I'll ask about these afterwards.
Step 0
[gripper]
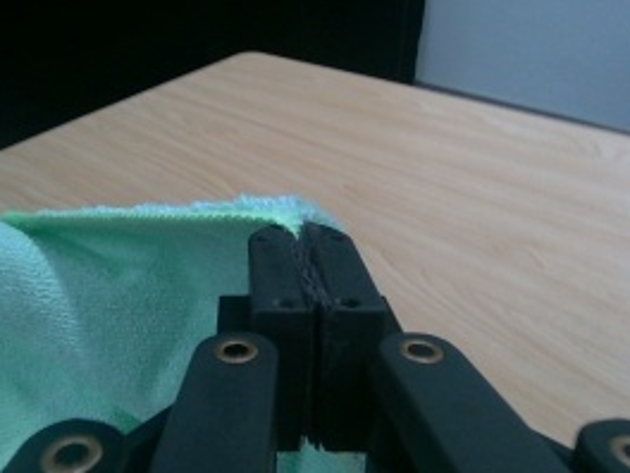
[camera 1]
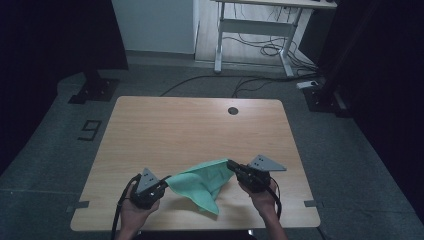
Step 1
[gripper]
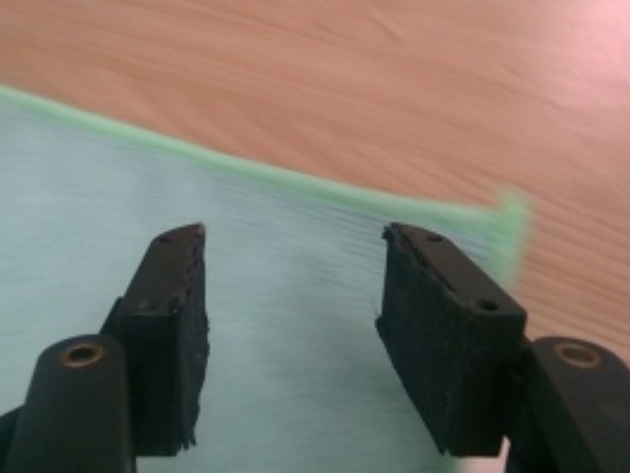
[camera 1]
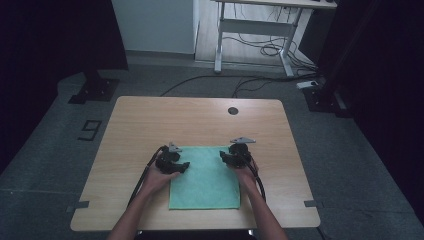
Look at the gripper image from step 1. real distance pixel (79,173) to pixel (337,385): 10.4 cm
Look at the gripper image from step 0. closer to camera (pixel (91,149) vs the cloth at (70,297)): The cloth at (70,297)
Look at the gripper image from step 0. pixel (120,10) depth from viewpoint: 97.0 cm
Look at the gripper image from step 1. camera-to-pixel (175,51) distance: 18.9 cm
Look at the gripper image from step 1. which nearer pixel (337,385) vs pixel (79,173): Pixel (337,385)
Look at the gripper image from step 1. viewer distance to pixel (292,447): 11.6 cm
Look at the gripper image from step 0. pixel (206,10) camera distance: 113.2 cm
